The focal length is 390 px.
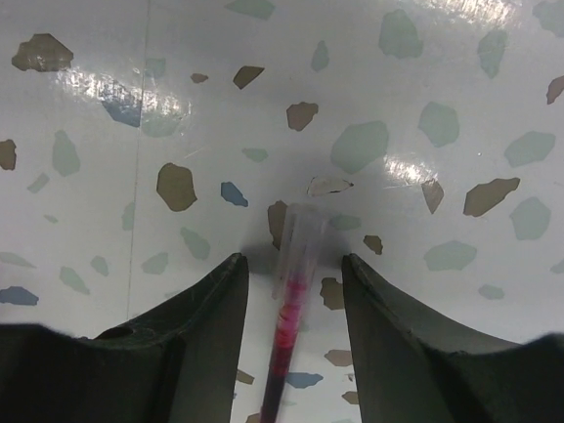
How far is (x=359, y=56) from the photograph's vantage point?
4.46 inches

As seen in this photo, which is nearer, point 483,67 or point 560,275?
point 483,67

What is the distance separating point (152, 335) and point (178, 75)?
81 mm

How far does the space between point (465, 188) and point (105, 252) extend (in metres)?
0.139

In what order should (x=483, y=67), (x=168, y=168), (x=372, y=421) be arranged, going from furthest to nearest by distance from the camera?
(x=168, y=168), (x=483, y=67), (x=372, y=421)

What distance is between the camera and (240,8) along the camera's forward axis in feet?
0.359

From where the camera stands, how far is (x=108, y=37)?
11.6cm

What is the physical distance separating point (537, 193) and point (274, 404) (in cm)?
14.7

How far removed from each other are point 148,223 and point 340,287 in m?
0.080

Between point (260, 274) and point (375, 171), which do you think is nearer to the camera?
point (375, 171)

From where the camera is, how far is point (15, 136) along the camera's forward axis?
0.134 metres

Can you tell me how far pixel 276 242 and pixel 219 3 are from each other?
0.082 metres

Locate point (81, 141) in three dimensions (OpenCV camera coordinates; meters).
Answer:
(-0.068, -0.024, 0.133)

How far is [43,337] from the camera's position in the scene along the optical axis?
0.117 feet

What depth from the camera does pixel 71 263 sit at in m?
0.160

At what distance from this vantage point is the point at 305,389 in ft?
0.622

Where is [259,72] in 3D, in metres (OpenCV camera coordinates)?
(-0.007, -0.042, 0.118)

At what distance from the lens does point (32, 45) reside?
11.9cm

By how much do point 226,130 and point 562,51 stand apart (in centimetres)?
10.4

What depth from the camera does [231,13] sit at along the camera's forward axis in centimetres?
11.0

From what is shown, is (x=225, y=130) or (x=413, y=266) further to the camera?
(x=413, y=266)

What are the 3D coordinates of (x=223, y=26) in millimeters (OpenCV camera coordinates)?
(-17, -54, 112)

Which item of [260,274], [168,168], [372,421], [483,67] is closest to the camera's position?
[372,421]
